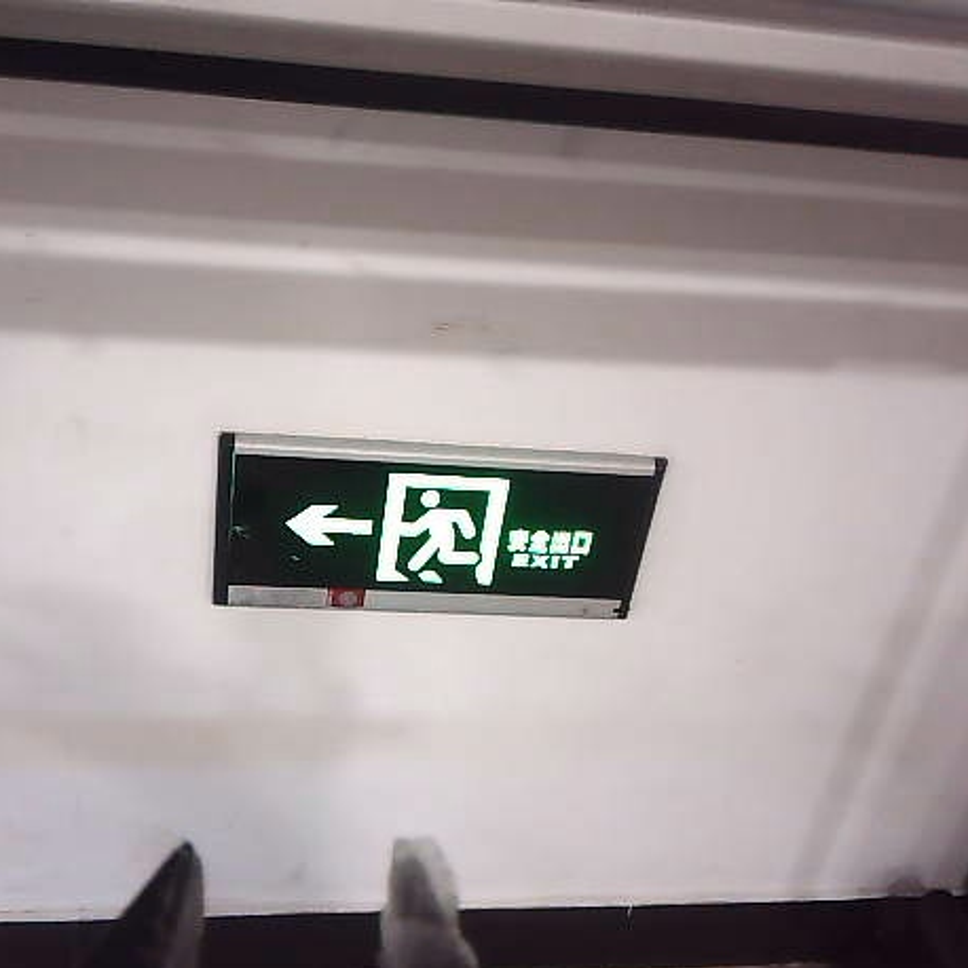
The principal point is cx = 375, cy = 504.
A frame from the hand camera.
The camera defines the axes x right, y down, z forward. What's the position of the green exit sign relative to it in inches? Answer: -1.5, 0.6, 31.5
